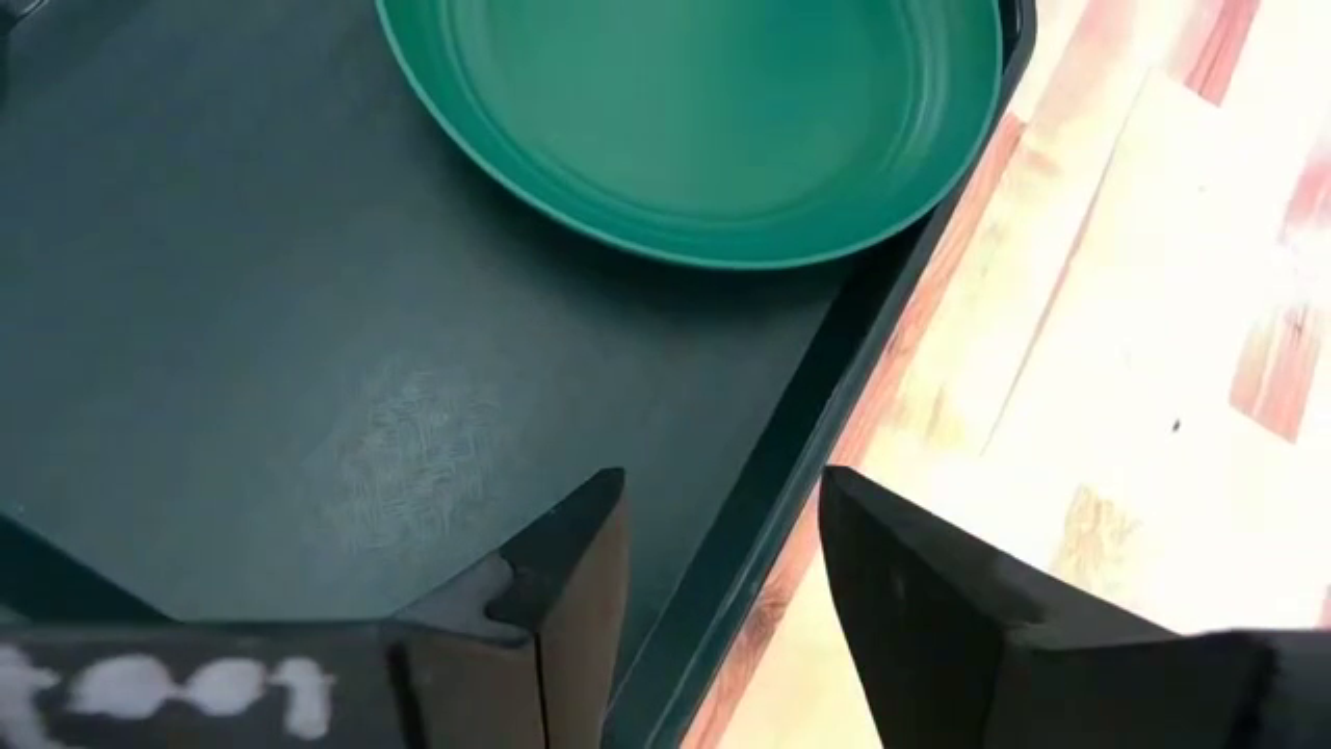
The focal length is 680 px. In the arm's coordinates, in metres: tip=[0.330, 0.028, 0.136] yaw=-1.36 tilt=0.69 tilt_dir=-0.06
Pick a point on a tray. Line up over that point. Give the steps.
Tray: pixel (335, 363)
Spot straight below the gripper: (617, 552)
Error right in the image ≈ -0.103 m
Error up in the image ≈ 0.065 m
Image right, in the arm's axes = (cos(yaw), sin(yaw)) = (cos(-1.36), sin(-1.36)) = (0.209, -0.978)
Image up, in the arm's axes = (-sin(yaw), cos(yaw)) = (0.978, 0.209)
Move = error right × image right + error up × image up = -0.103 × (0.209, -0.978) + 0.065 × (0.978, 0.209) = (0.042, 0.114) m
New position = tip + move = (0.330, 0.028) + (0.042, 0.114) = (0.372, 0.142) m
Distance to move = √(0.042² + 0.114²) = 0.121 m
Already lined up (within 0.02 m)? 0.121 ≥ 0.02, so no
